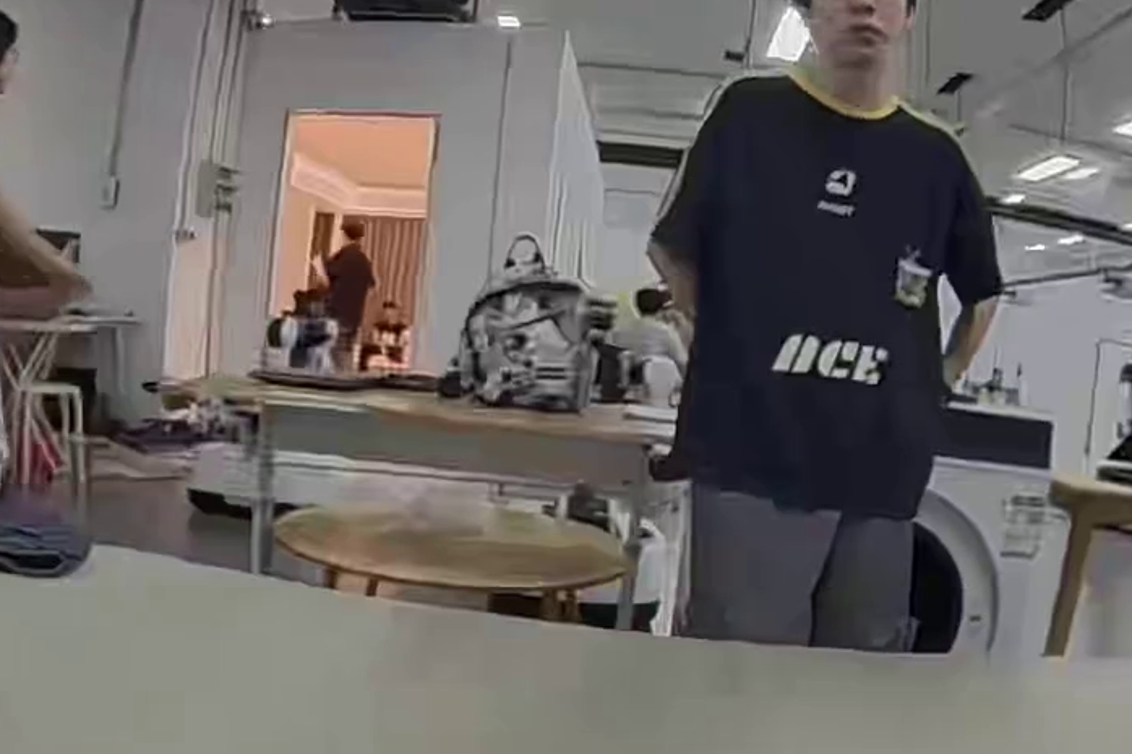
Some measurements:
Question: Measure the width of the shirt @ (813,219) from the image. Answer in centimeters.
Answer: I'd put it at 43.9 centimeters.

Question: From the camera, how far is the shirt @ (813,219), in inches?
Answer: Roughly 49.6 inches.

